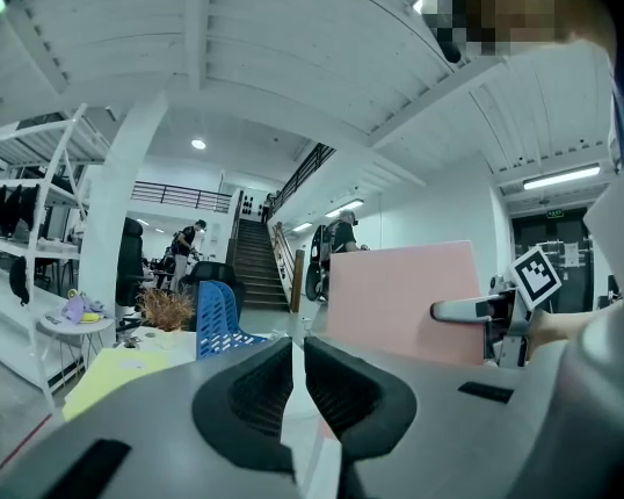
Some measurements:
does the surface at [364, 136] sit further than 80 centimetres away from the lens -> Yes
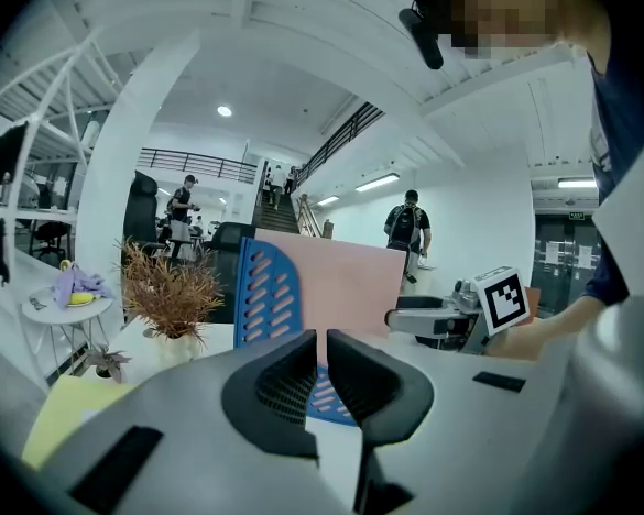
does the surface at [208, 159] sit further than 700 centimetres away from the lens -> No
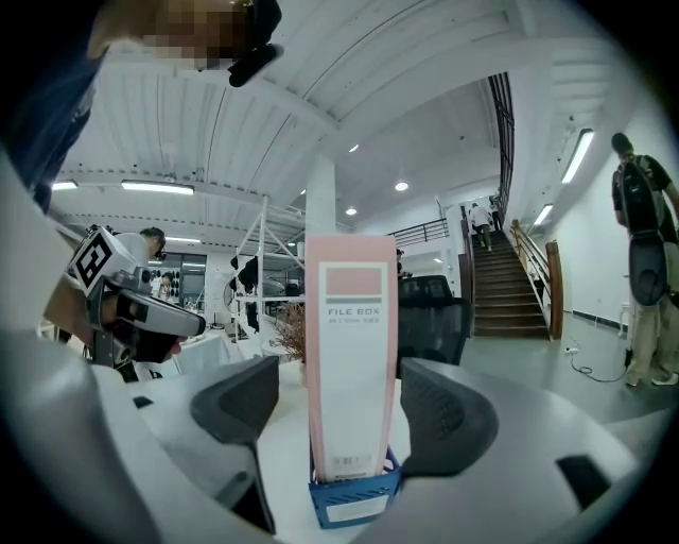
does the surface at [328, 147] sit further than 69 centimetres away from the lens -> Yes
